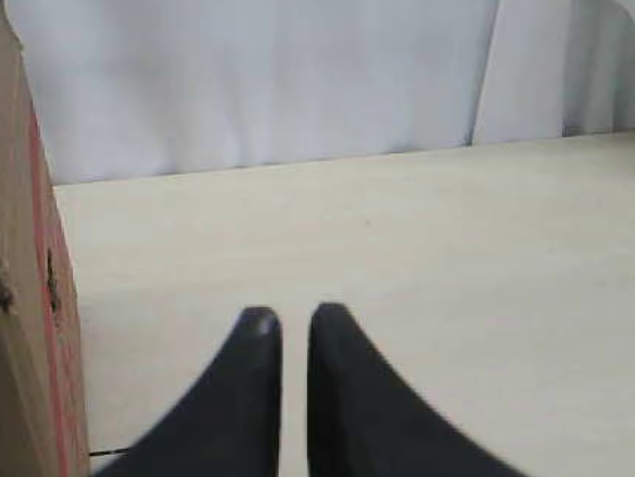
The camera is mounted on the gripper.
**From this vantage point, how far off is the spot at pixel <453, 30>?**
Somewhere near 0.693 meters.

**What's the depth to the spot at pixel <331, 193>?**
Roughly 0.657 meters.

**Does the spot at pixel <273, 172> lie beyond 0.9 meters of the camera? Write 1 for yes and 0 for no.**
0

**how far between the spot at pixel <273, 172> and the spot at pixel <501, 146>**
0.236 meters or so.

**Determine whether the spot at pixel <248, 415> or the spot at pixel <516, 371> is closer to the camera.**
The spot at pixel <248, 415> is the nearer one.

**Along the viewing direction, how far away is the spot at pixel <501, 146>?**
It's roughly 0.752 meters from the lens.

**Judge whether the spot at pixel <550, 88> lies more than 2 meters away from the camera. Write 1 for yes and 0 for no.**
0

